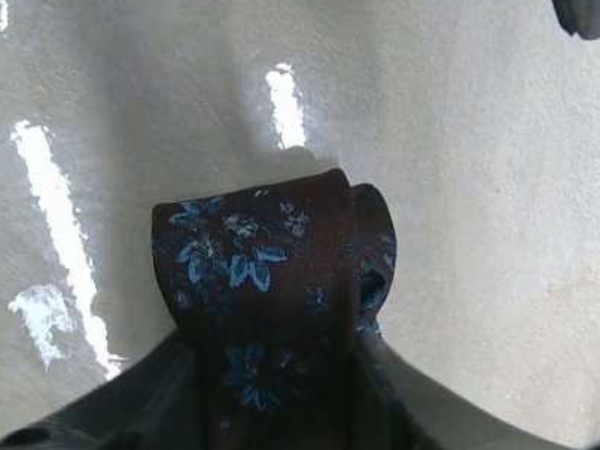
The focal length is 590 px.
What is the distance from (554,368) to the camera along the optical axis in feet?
0.616

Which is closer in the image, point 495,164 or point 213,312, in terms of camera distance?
point 213,312

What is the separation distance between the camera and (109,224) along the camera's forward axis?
0.478ft

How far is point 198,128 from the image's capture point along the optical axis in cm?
14.5

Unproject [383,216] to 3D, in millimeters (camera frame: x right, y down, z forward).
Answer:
(19, -2, 133)

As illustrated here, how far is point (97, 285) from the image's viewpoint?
0.489ft

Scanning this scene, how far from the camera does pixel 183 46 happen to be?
139mm

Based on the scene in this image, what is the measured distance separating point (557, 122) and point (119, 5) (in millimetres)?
119

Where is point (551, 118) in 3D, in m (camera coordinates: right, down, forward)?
(0.069, -0.029, 0.165)

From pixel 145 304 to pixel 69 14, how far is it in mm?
73

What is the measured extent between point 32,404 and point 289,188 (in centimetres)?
9.4

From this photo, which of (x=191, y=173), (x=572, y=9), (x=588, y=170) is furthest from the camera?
(x=588, y=170)

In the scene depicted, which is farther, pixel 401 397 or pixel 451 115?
pixel 451 115

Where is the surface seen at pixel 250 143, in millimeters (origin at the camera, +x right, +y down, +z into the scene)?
(-12, -20, 148)

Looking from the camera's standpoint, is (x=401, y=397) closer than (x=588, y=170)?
Yes

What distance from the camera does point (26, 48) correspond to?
132 mm

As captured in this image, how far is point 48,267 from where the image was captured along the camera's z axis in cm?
14.5

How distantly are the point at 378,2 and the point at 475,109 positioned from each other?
0.039 meters

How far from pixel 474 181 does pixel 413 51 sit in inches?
1.56

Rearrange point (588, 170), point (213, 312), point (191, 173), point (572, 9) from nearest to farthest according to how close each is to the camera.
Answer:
point (572, 9), point (213, 312), point (191, 173), point (588, 170)

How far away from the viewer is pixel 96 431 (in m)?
0.073

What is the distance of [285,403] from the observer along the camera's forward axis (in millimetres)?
124

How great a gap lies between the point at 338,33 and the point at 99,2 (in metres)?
0.057
